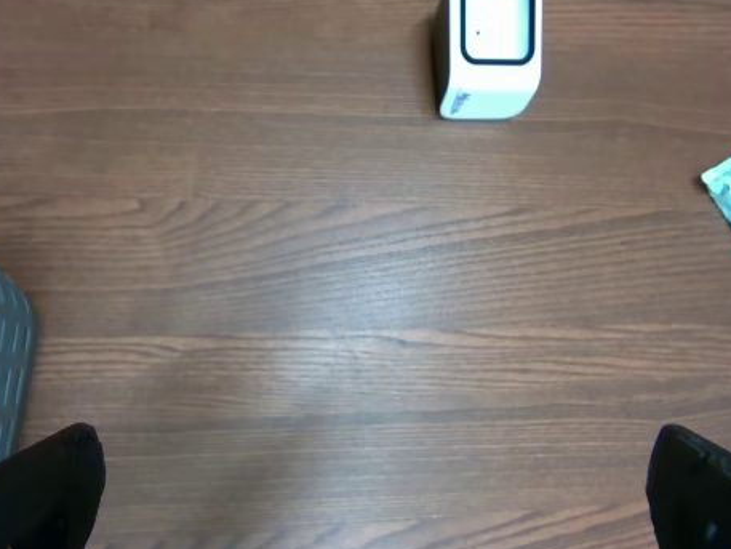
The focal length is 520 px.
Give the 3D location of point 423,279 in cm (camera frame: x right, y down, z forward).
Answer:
(5.4, 0.4, 49.1)

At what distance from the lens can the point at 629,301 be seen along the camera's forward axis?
0.518m

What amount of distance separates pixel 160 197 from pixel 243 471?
25.1 cm

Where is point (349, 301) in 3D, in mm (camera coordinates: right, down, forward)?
(-15, 25, 477)

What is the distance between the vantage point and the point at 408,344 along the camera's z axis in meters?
0.477

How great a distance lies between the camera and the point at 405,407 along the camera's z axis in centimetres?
46.6

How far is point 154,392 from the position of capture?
438mm

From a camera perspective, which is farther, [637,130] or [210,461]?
[637,130]

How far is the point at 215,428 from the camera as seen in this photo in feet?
1.442

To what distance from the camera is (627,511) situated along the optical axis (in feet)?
1.565

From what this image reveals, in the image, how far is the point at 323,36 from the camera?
524mm

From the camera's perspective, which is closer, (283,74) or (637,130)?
(283,74)

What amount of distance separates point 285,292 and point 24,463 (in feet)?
1.289

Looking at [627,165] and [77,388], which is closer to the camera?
[77,388]

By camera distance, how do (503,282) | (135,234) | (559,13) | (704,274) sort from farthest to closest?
1. (559,13)
2. (704,274)
3. (503,282)
4. (135,234)

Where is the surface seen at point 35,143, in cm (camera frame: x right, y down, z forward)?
(-29.6, -11.8, 46.3)

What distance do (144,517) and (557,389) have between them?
37.7 centimetres

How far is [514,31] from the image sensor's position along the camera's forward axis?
1.549 feet

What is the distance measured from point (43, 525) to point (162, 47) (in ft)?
1.674

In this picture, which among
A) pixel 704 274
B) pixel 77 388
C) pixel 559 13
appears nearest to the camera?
pixel 77 388

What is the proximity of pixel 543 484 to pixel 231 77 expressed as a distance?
18.95 inches

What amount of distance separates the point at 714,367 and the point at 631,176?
21.1cm

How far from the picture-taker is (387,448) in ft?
1.498
